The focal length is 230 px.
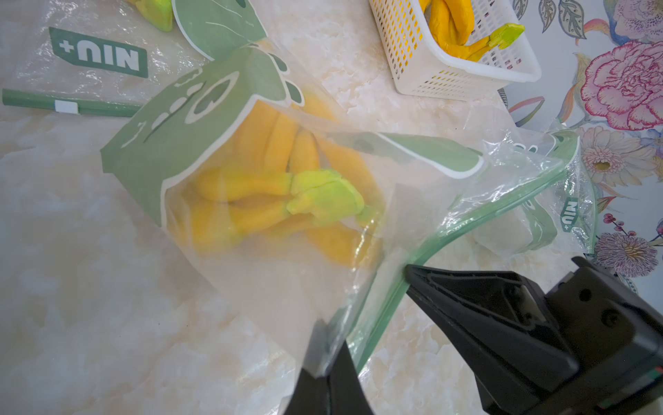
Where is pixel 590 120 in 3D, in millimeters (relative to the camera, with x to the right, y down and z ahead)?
(545, -159, 482)

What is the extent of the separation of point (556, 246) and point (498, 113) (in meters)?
0.27

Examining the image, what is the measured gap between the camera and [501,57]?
16.61 inches

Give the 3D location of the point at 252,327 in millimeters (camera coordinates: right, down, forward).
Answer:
(-72, 112, 222)

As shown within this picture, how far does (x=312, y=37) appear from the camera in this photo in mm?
361

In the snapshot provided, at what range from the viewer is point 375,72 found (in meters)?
0.39

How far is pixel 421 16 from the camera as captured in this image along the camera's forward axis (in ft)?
0.97

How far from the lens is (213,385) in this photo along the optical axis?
0.20 m

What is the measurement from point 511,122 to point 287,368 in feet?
1.93

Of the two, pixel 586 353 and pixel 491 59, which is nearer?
pixel 586 353

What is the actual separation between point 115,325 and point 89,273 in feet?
0.15

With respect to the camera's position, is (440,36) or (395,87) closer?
(395,87)

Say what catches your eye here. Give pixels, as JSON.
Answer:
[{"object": "bananas", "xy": [258, 190]}]

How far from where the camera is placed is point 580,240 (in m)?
0.46

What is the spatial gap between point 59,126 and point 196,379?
0.795 feet

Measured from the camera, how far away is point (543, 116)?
0.54m

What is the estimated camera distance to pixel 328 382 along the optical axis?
0.213ft

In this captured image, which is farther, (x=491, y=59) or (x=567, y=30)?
(x=567, y=30)
